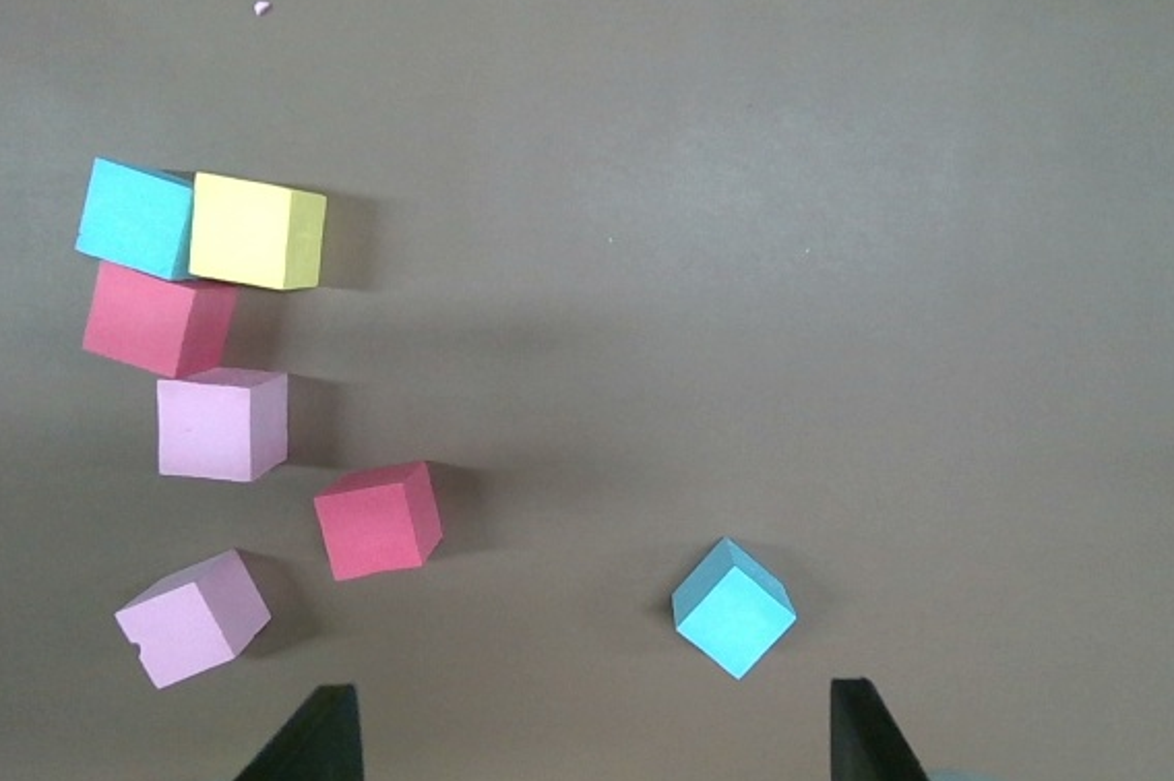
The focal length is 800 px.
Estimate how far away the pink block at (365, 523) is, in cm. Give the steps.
Real span ~ 7.7 cm
Edge pixels: (323, 531), (437, 510)
Apparent span = sqrt((437 - 323)**2 + (531 - 510)**2) = 116 px
Depth = focal length * real span / apparent span = 800 * 7.7 / 116 = 53.1 cm
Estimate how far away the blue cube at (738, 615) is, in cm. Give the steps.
Real span ~ 7.6 cm
Edge pixels: (691, 572), (772, 646)
Apparent span = sqrt((772 - 691)**2 + (646 - 572)**2) = 110 px
Depth = focal length * real span / apparent span = 800 * 7.6 / 110 = 55.3 cm
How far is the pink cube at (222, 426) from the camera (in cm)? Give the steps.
Real span ~ 7.4 cm
Edge pixels: (222, 368), (222, 478)
Apparent span = 478 - 368 = 110 px
Depth = focal length * real span / apparent span = 800 * 7.4 / 110 = 53.8 cm
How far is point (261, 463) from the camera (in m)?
0.531
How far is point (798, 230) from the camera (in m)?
0.553
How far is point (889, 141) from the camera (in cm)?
54.3
